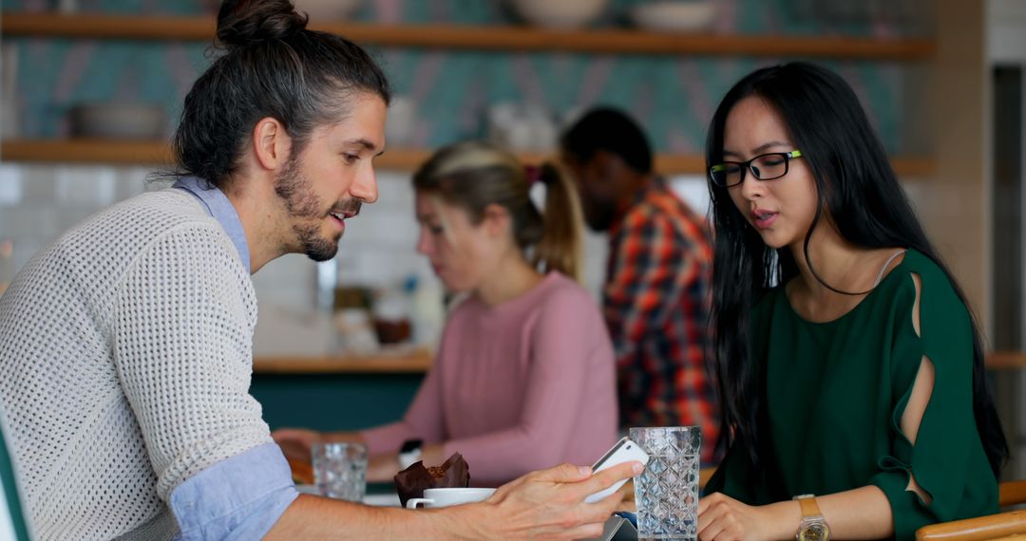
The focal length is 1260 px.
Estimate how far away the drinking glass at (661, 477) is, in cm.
158.2
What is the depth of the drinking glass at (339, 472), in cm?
214.6
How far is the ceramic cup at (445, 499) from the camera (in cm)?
153.5
